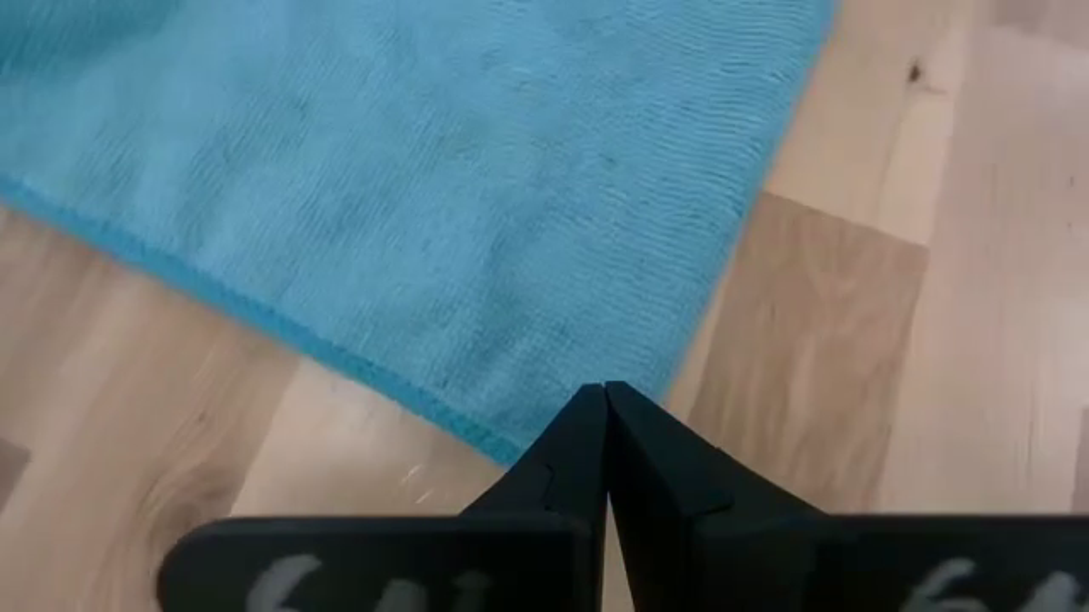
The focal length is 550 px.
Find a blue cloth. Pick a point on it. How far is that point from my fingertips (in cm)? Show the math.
Where the fingertips would meet: at (600, 407), depth ≈ 11.0 cm
Blue cloth: at (439, 179), depth ≈ 13.6 cm
Ahead = object depth - fingertip depth = 13.6 - 11.0 = 2.6 cm
Right of the fingertips ≈ -3.7 cm
Down from the fingertips ≈ -5.2 cm
Total distance = sqrt(ahead^2 + right^2 + down^2) = sqrt(2.6^2 + (-3.7)^2 + (-5.2)^2) = 6.9 cm
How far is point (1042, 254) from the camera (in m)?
0.14
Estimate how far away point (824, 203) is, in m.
0.14
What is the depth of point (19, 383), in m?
0.12
